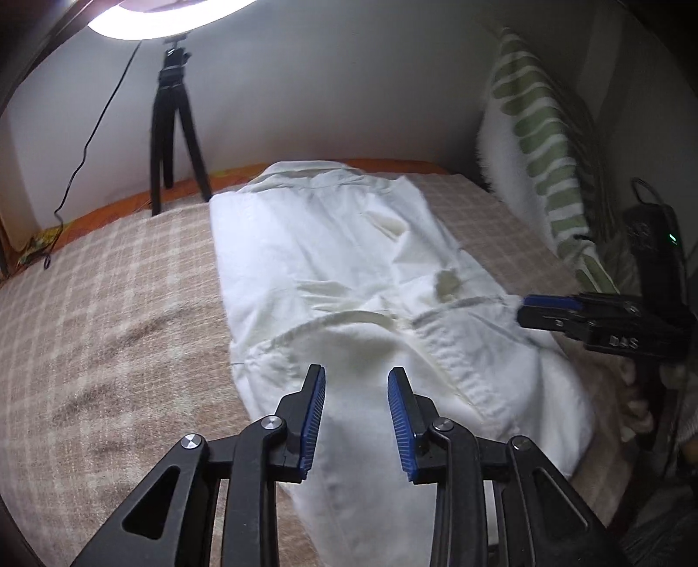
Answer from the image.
Distance of point [163, 375] from the lens? -> 14.3 cm
Estimate the real-world distance between point [487, 468] and point [457, 210]. -> 37.2 cm
Looking from the camera, how much further away is point [220, 186] than point [478, 384]? -> 16.3 cm
